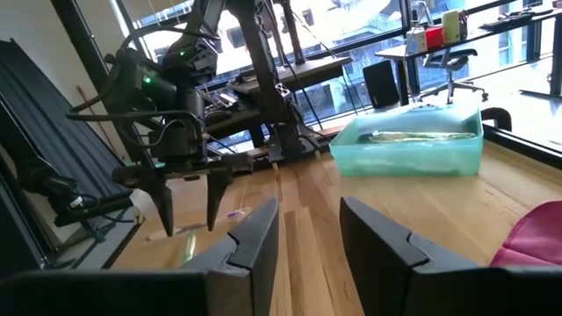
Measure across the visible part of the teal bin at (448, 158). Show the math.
Real span: about 26.3 cm
Opposite edges: (333, 140), (482, 140)
Span in the image = 482 - 333 = 149 px
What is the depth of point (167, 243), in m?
0.51
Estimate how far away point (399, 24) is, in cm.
329.8
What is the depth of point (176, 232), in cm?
54.1
